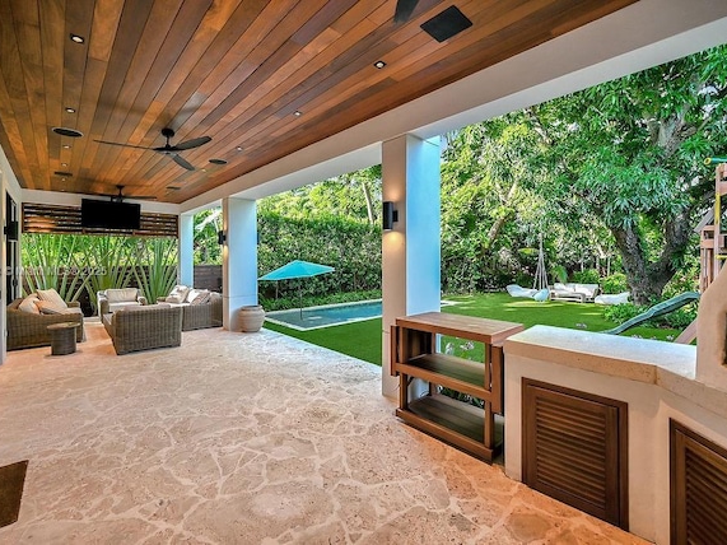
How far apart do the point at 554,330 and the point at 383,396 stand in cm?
193

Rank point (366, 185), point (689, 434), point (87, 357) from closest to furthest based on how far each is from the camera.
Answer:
point (689, 434)
point (87, 357)
point (366, 185)

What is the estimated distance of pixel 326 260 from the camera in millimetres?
12502

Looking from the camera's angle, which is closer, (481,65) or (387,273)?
(481,65)

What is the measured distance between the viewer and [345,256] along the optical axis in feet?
42.7

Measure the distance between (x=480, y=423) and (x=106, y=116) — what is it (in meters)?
5.14

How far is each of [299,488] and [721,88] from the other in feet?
19.7

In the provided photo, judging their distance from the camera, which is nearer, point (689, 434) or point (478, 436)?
point (689, 434)

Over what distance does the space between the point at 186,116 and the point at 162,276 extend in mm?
7162

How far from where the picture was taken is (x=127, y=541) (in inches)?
73.9

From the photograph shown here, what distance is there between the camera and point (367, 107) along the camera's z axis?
152 inches

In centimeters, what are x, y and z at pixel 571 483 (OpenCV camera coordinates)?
(127, 130, 228)

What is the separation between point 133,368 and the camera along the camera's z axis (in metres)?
4.91

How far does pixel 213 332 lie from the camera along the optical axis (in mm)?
7345

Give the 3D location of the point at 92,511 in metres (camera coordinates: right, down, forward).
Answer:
(-1.64, 1.44, 2.11)

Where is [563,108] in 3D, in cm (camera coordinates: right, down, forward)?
(278, -229, 516)

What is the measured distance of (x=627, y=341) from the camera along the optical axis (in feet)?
8.18

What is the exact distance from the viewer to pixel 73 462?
2.62m

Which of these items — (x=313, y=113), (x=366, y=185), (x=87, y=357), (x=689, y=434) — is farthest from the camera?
(x=366, y=185)

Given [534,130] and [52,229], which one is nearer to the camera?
[534,130]

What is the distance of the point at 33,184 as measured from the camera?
25.4ft

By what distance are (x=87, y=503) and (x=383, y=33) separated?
367 centimetres

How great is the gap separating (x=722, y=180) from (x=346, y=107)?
11.8 ft
